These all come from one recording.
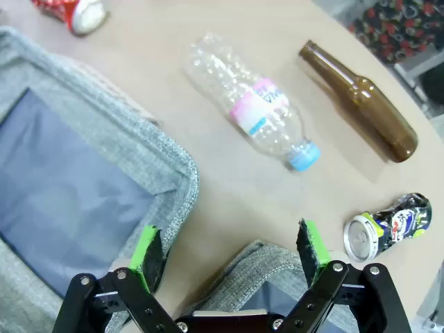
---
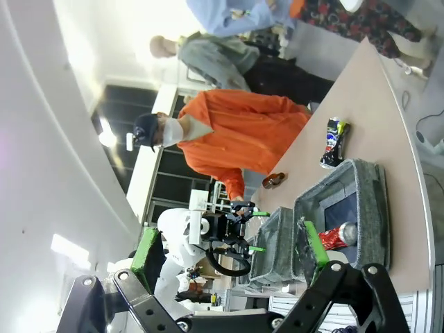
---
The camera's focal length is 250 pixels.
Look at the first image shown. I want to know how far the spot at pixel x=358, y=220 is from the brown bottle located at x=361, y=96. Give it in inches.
5.6
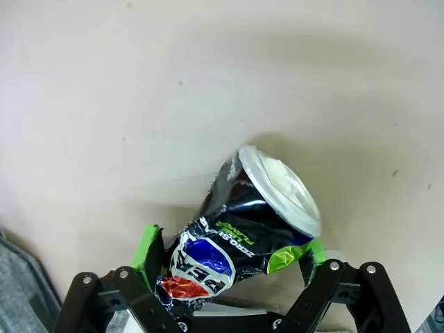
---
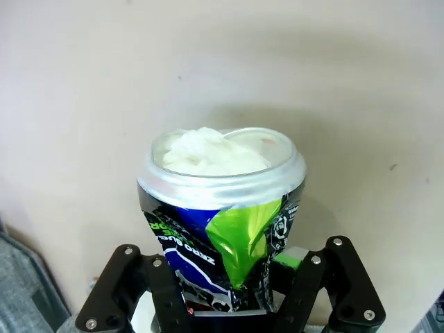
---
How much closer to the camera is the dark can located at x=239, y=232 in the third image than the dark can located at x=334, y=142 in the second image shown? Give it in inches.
19.2
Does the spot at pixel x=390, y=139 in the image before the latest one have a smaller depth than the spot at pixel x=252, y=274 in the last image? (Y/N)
N
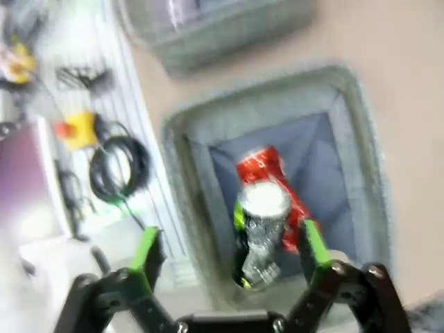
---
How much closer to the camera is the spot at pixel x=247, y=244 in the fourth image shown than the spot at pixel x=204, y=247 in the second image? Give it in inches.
20.3
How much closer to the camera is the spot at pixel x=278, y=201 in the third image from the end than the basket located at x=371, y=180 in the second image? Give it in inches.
12.9
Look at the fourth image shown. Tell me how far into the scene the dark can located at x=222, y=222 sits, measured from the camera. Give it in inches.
3.8
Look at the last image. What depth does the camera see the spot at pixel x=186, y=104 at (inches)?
10.2
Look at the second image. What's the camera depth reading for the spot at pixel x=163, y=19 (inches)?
154.5
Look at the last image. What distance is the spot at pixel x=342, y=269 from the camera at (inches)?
3.7
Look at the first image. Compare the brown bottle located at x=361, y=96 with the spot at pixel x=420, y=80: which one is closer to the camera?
brown bottle located at x=361, y=96
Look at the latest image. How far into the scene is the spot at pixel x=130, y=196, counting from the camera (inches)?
20.5
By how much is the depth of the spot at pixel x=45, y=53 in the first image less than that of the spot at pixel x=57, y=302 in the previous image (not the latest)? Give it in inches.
2.6
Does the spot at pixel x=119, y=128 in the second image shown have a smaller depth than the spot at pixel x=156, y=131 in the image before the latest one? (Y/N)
N
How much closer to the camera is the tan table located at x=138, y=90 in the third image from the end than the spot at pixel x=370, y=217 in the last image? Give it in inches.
5.6
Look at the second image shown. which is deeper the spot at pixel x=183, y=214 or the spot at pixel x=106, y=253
spot at pixel x=106, y=253
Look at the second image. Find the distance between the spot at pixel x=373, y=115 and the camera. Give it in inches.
19.5
